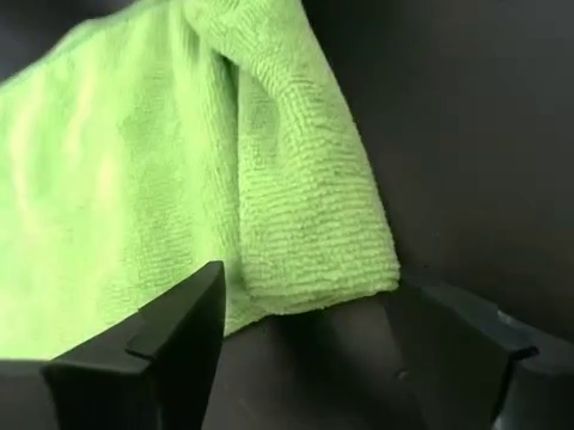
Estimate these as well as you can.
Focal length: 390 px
### Estimate the camera's range to pixel (409, 191). Answer in millimetres. Tell me briefly.
129 mm.

### farther from camera: pixel (545, 252) or pixel (225, 170)? Tell me briefly.
Pixel (225, 170) lies farther out.

### From where this photo was taken, how far away is pixel (323, 29)? Answer in millimetres. Tell me briefly.
About 160 mm.

